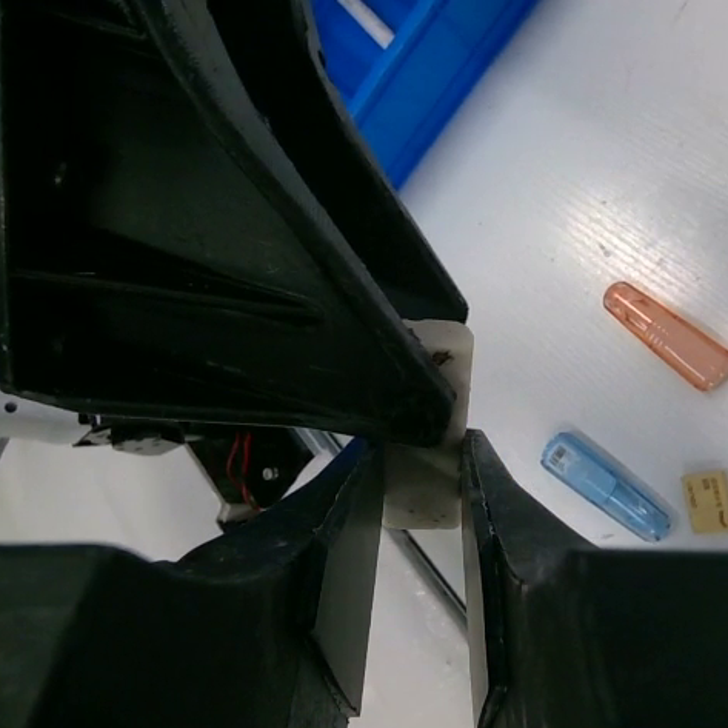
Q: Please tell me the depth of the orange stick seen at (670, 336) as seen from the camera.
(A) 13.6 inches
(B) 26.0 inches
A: A
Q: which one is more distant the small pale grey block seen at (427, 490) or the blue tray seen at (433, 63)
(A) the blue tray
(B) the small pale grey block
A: A
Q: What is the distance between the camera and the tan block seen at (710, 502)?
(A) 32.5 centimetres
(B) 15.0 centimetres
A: A
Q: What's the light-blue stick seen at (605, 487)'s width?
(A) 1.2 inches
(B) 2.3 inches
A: A
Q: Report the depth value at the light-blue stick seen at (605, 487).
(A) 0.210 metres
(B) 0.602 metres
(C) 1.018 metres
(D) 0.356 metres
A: D
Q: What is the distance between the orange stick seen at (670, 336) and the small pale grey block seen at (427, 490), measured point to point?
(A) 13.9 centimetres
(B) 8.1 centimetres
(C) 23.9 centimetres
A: C
